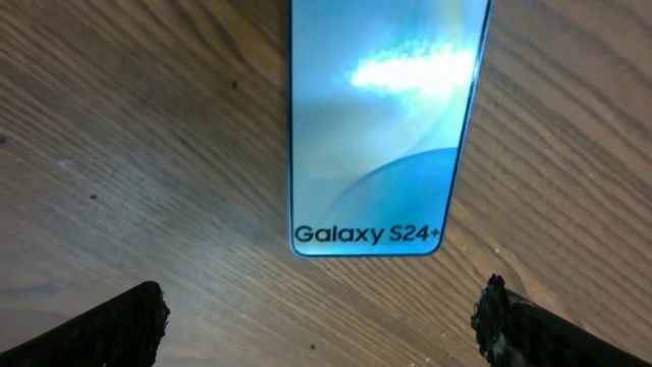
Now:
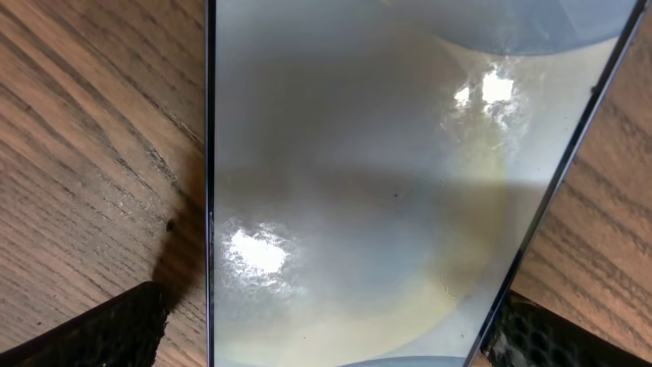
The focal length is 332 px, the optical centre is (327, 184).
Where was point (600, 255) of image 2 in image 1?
[503, 76]
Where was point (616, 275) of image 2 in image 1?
[515, 90]
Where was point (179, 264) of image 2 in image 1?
[241, 115]
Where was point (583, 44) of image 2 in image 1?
out of view
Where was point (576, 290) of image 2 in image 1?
[493, 104]
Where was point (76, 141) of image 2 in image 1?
[176, 29]
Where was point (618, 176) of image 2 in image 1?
[501, 19]
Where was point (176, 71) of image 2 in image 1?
out of view
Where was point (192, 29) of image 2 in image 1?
out of view
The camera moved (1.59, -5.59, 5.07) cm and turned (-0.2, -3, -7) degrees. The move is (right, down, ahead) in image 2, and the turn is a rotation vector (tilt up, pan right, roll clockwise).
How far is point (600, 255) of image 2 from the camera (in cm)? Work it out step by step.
Same point in image 1: (503, 76)
Lens distortion: small
Corrected for the turn = (503, 76) rotated by (0.2, 3, 7) degrees = (539, 95)
Parallax in y = 95 - 255 = -160 px
Pixels from centre = 95 - 184 = -89 px
Depth = (focal length * move down - pixels from centre * move ahead) / parallax = (332 * (-5.59) - (-89) * 5.07) / (-160) = (-1855.88 - (-451.23)) / (-160) = -1404.65 / (-160) = 8.8 cm
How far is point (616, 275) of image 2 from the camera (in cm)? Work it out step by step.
Same point in image 1: (515, 90)
Lens distortion: small
Corrected for the turn = (515, 90) rotated by (0.2, 3, 7) degrees = (549, 111)
Parallax in y = 111 - 275 = -164 px
Pixels from centre = 111 - 184 = -73 px
Depth = (focal length * move down - pixels from centre * move ahead) / parallax = (332 * (-5.59) - (-73) * 5.07) / (-164) = (-1855.88 - (-370.11)) / (-164) = -1485.77 / (-164) = 9.1 cm
